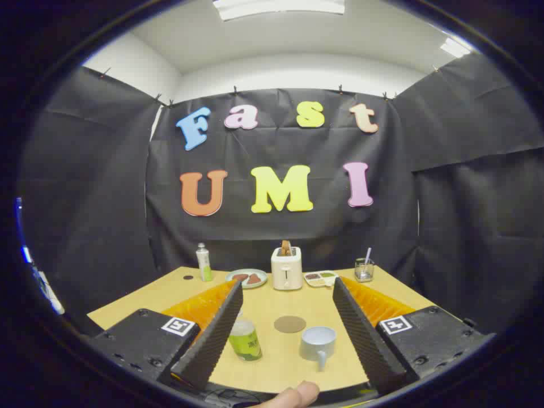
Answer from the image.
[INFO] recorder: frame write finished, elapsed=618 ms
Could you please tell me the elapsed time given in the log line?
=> 618 ms
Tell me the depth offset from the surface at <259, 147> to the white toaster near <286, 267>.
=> -38.6 cm
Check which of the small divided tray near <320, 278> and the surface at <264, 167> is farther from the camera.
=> the surface at <264, 167>
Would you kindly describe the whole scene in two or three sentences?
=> A fisheye view looks across a light wooden table with a white toaster, a mug, a green container, a bottle, a plate and a few other items on it. Two dark gripper jaws with orange parts and black-and-white markers come in from the sides. Behind the table, large colourful letters hang on black curtains under a white ceiling.
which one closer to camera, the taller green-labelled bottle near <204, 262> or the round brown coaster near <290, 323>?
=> the round brown coaster
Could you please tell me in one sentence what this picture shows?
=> A gripper reaches over a wooden table holding a toaster, cups, dishes and other tableware, with colourful letters on a black curtain behind.
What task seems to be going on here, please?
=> The open gripper seems to be about to handle something on the breakfast-style table.
